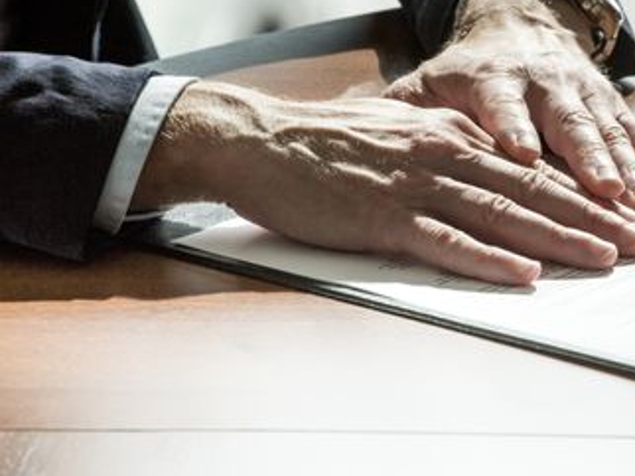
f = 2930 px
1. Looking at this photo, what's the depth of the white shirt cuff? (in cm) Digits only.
121
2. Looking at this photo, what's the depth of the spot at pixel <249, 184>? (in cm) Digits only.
122
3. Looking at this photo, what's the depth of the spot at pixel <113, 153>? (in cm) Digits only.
121
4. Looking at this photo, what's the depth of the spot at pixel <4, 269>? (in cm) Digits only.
119
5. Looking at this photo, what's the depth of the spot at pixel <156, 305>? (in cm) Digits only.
114
